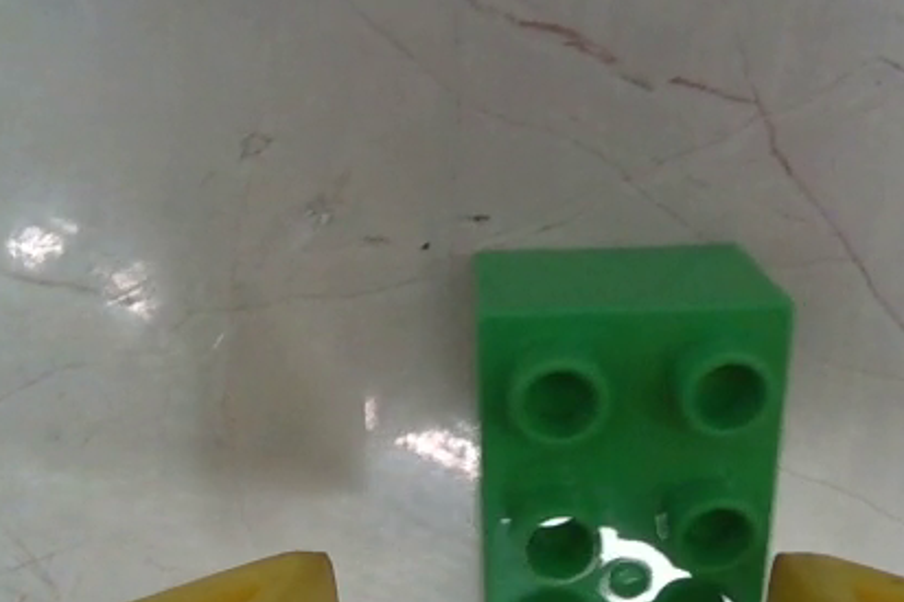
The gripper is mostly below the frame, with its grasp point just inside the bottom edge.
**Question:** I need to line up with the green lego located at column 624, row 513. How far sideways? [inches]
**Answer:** Right 0.3 inches

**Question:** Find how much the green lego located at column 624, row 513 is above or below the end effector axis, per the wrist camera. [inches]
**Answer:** Up 0.5 inches

